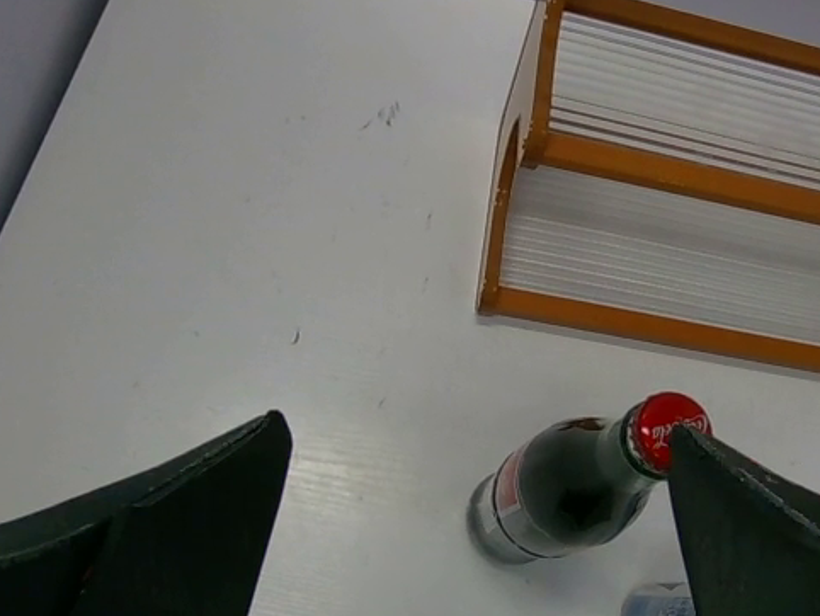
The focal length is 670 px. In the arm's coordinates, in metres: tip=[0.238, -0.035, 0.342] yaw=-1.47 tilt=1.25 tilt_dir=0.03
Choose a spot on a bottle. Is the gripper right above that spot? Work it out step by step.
Bottle: at (563, 496)
Spot straight below the gripper: (391, 552)
Gap right in the picture ≈ 0.060 m
Gap up in the picture ≈ 0.010 m
Picture right, in the arm's axes = (cos(yaw), sin(yaw)) = (cos(-1.47), sin(-1.47)) = (0.101, -0.995)
Picture up, in the arm's axes = (-sin(yaw), cos(yaw)) = (0.995, 0.101)
Move = gap right × picture right + gap up × picture up = 0.060 × (0.101, -0.995) + 0.010 × (0.995, 0.101) = (0.016, -0.059) m
Goal = tip + move = (0.238, -0.035) + (0.016, -0.059) = (0.254, -0.094) m
Length of the move = √(0.016² + (-0.059)²) = 0.061 m
Lined up (within 0.02 m)? 0.061 ≥ 0.02, so no
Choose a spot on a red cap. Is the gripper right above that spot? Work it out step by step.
Red cap: at (666, 410)
Spot straight below the gripper: (391, 552)
Gap right in the picture ≈ 0.071 m
Gap up in the picture ≈ 0.025 m
Picture right, in the arm's axes = (cos(yaw), sin(yaw)) = (cos(-1.47), sin(-1.47)) = (0.101, -0.995)
Picture up, in the arm's axes = (-sin(yaw), cos(yaw)) = (0.995, 0.101)
Move = gap right × picture right + gap up × picture up = 0.071 × (0.101, -0.995) + 0.025 × (0.995, 0.101) = (0.032, -0.068) m
Goal = tip + move = (0.238, -0.035) + (0.032, -0.068) = (0.270, -0.103) m
Length of the move = √(0.032² + (-0.068)²) = 0.075 m
Lined up (within 0.02 m)? 0.075 ≥ 0.02, so no
